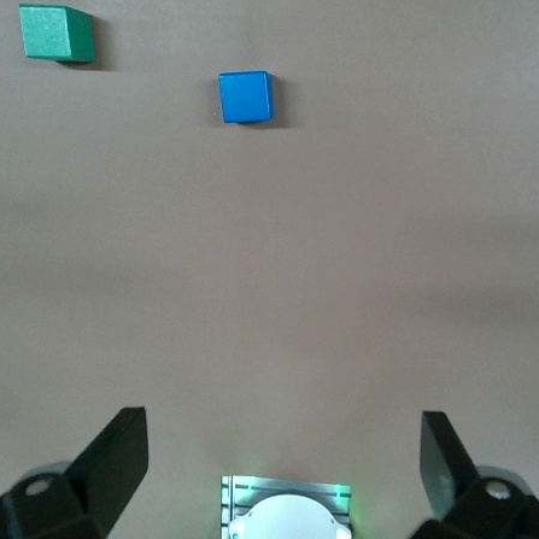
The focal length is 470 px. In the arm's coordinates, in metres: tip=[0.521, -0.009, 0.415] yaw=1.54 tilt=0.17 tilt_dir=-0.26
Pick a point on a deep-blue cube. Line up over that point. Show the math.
Deep-blue cube: at (246, 89)
Where the gripper would land: (321, 203)
Offset right in the image ≈ -0.075 m
Offset up in the image ≈ 0.129 m
Image right, in the arm's axes = (cos(yaw), sin(yaw)) = (cos(1.54), sin(1.54)) = (0.031, 1.000)
Image up, in the arm's axes = (-sin(yaw), cos(yaw)) = (-1.000, 0.031)
Move = offset right · image right + offset up · image up = -0.075 · (0.031, 1.000) + 0.129 · (-1.000, 0.031) = (-0.131, -0.071) m
Target = tip + move = (0.521, -0.009) + (-0.131, -0.071) = (0.390, -0.080) m
Length of the move = √((-0.131)² + (-0.071)²) = 0.149 m
Lined up already (within 0.02 m)? 0.149 ≥ 0.02, so no
